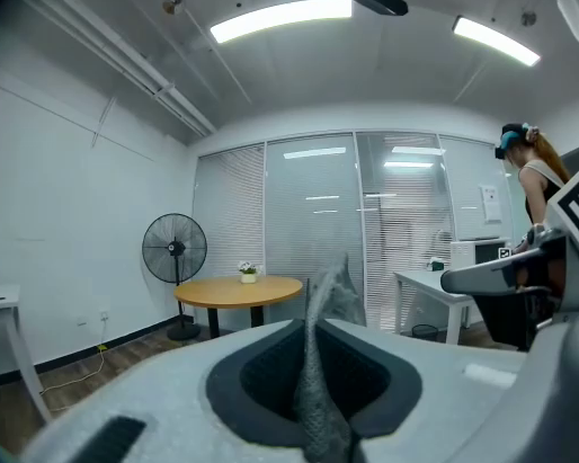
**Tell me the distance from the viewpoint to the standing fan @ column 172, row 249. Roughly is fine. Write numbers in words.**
Six feet

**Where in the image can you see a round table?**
column 238, row 287

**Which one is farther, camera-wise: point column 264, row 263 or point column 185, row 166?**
Point column 185, row 166

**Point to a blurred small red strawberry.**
Not found

